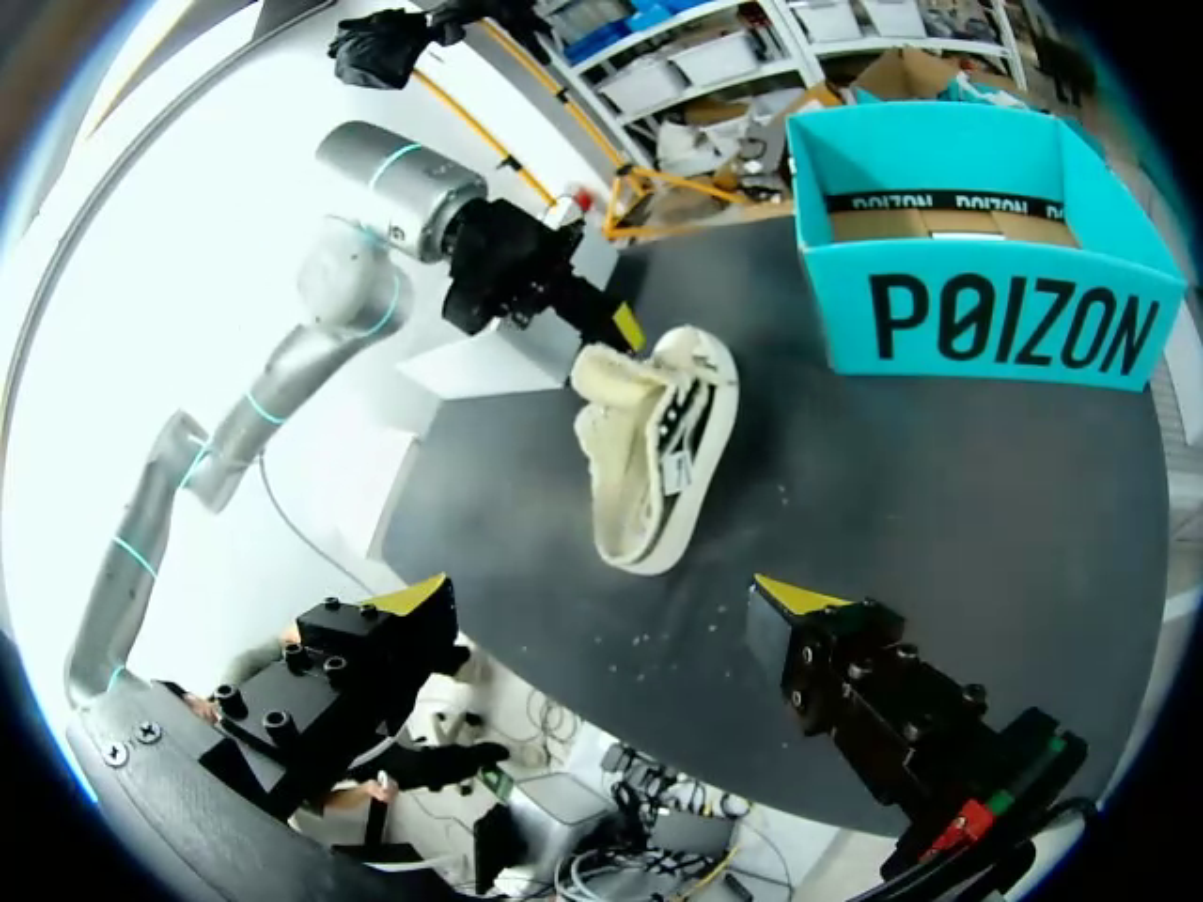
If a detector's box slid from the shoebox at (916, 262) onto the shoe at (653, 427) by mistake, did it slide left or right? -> left
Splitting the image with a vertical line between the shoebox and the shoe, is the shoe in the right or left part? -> left
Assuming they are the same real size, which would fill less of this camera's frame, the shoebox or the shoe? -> the shoe
